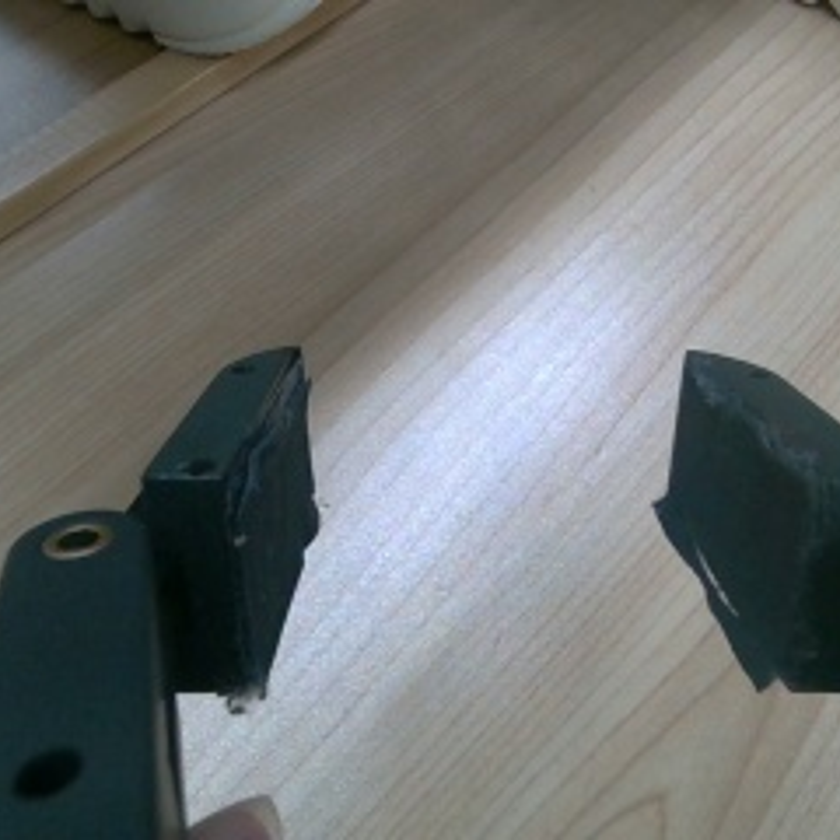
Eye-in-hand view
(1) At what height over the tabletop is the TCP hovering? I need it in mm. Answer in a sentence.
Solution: The tips are 68 mm up.
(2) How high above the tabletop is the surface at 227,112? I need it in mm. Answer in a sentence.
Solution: It's 0 mm up.
